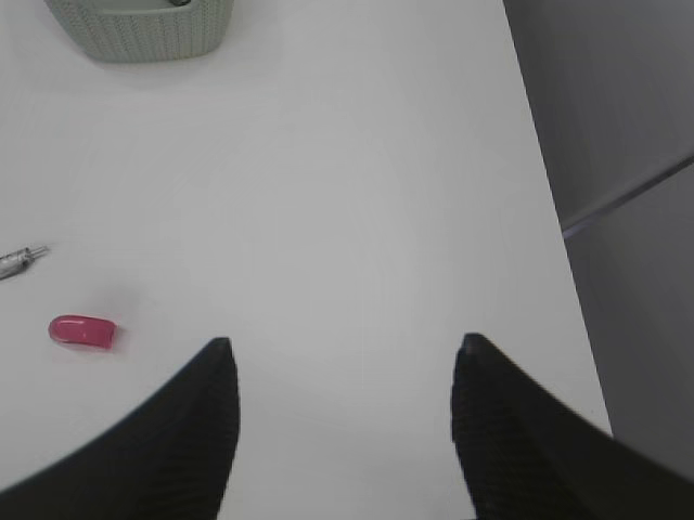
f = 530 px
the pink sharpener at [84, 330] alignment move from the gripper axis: 17.0 centimetres left and 13.0 centimetres down
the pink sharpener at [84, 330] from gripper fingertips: 29.6 centimetres
